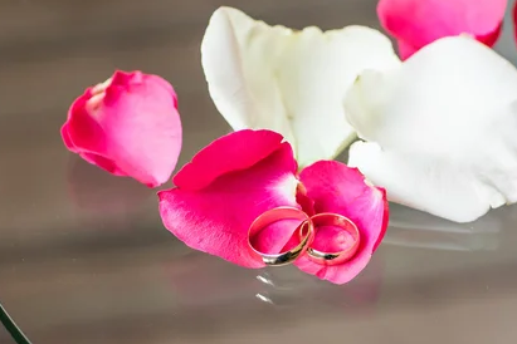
[request] The white rose petal near (289, 78) — depth (centimeters)?
[reply] 46 cm or so.
[request] What distance separates the pair of gold rings from the camera (centimeters)?
[reply] Roughly 43 cm.
[request] What's the depth of the gold wedding ring near (297, 235) in this frame (centimeters)?
[reply] Somewhere near 44 cm.
[request] Say the depth of the small pink petal near (232, 195). I need it in centimeters.
[reply] Its depth is about 44 cm.
[request] If you stretched a string from the white rose petal near (289, 78) straight to the pair of gold rings near (305, 236), how long would it be (centimeters)?
[reply] Somewhere around 6 cm.
[request] Could you tell me how far apart the surface at (401, 230) and the small pink petal near (232, 195) really are (centimeters)?
[reply] Somewhere around 6 cm.
[request] How far into the scene is the surface at (430, 113), counting from the camera (centimeters)?
[reply] Approximately 45 cm.
[request] Guess how far the surface at (239, 75) is from the lens. I need it in centimeters.
[reply] The depth is 46 cm.
